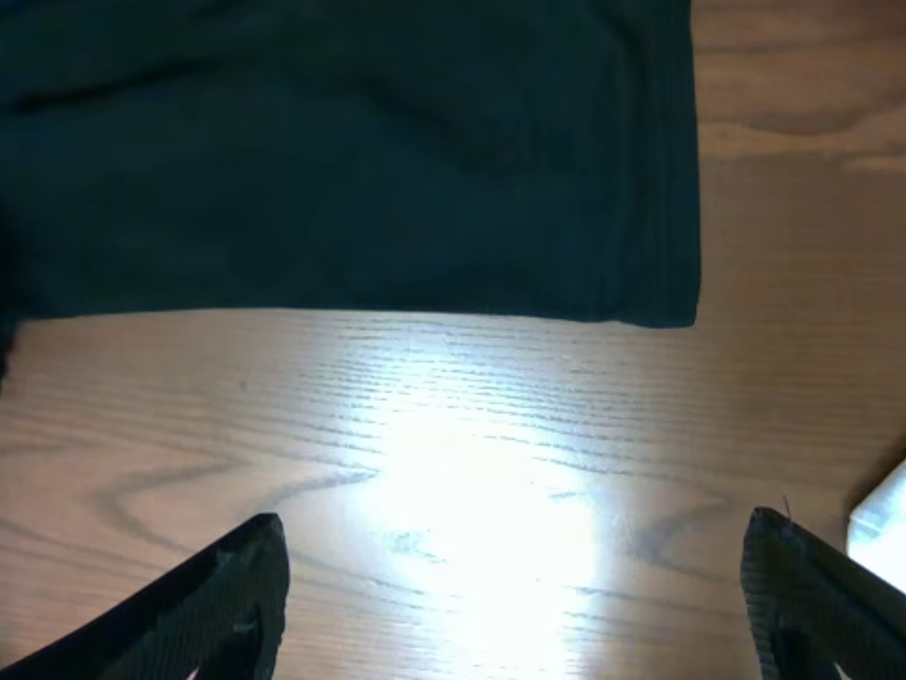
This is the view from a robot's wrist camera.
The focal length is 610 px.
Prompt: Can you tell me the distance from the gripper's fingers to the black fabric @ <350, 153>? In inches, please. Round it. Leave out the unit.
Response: 10

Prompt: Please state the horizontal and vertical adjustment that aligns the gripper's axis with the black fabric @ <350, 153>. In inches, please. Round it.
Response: 3 left, 1 up

